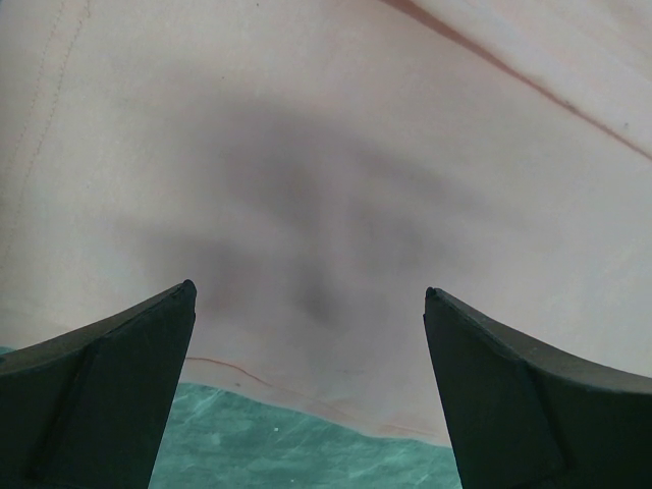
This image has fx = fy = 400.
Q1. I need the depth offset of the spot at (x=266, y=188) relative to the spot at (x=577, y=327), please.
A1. Approximately -7.3 centimetres.

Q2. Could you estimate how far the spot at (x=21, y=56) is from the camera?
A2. Approximately 14.6 centimetres.

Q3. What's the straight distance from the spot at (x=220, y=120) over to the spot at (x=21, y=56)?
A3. Approximately 7.4 centimetres.

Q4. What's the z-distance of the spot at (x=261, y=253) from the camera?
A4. Approximately 19.4 centimetres.

